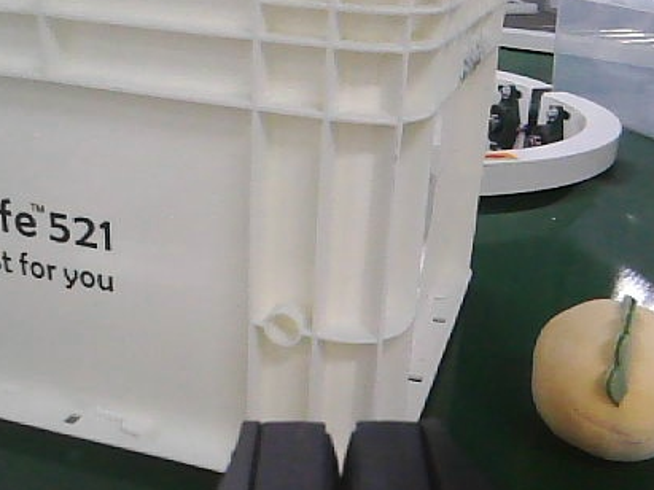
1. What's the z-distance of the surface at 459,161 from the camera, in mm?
482 millimetres.
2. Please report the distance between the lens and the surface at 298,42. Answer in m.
0.287 metres.
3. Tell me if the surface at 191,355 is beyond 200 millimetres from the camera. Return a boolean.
True
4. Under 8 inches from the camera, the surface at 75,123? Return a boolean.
False
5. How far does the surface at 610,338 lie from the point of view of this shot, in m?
0.377 metres.
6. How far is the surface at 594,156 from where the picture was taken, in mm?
825 millimetres.
